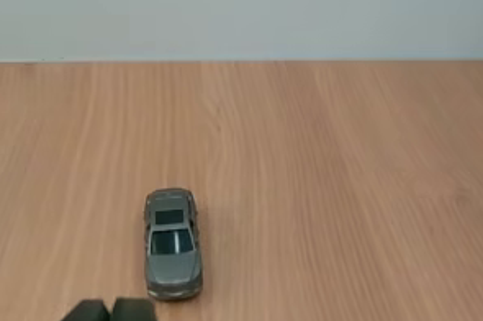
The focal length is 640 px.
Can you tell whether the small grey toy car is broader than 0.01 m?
yes
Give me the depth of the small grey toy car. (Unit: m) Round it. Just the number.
0.29
